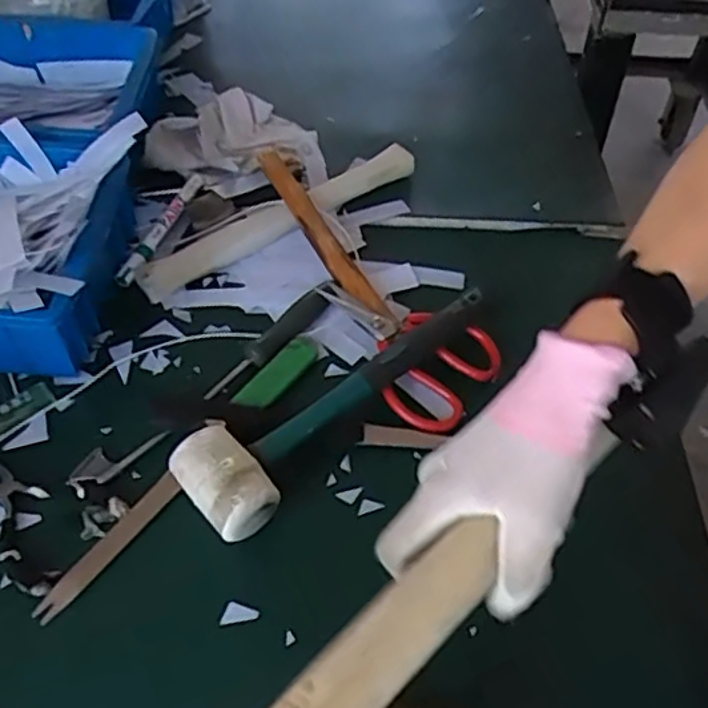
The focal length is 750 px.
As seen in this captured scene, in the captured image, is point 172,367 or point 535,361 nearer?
point 535,361

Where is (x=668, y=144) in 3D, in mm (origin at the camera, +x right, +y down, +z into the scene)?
(883, -588, 2105)

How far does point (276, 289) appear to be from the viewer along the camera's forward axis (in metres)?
0.655

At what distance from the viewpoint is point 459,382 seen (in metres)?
0.591

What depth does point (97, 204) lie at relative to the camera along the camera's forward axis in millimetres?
593

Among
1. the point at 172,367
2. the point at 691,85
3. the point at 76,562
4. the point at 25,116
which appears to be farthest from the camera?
the point at 691,85

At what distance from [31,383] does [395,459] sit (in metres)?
0.287

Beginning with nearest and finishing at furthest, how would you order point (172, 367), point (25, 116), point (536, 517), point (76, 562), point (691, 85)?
point (536, 517) < point (76, 562) < point (172, 367) < point (25, 116) < point (691, 85)

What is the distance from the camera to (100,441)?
55.0 cm

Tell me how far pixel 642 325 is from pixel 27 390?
437 millimetres

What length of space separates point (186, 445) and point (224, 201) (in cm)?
29.0

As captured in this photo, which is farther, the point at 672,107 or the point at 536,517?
the point at 672,107

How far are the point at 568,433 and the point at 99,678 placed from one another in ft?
1.018

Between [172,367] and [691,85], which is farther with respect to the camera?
[691,85]

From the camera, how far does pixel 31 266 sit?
0.529 metres

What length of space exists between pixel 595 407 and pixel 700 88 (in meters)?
2.011

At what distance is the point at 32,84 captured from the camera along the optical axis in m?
0.761

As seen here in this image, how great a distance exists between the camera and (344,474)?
1.769 feet

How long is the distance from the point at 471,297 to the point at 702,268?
0.792ft

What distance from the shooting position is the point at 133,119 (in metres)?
0.633

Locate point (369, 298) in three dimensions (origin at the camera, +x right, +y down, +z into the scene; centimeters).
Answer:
(1.3, -4.6, 61.8)

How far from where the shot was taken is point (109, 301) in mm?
625

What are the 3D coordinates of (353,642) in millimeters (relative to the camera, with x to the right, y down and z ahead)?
(0, 118, 308)
